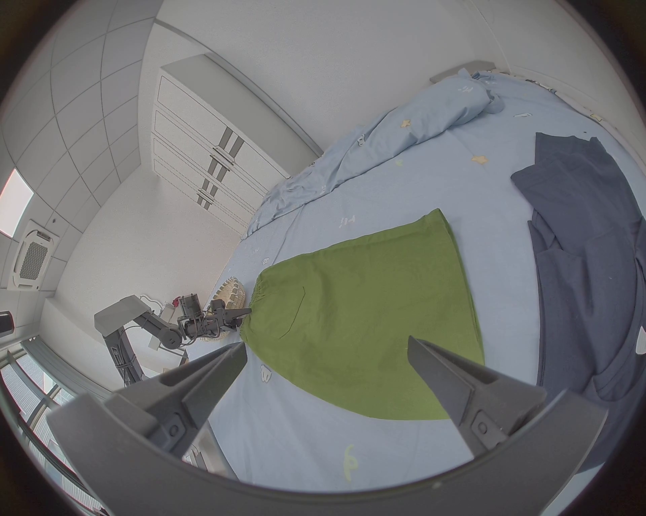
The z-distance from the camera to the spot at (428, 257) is 8.7 in.
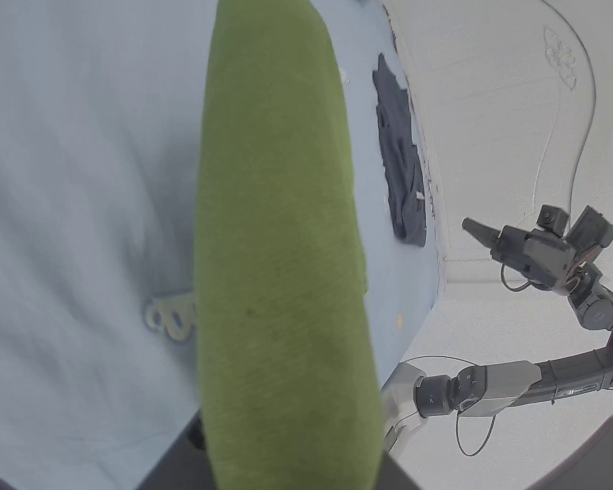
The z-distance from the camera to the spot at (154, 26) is 5.2 in.
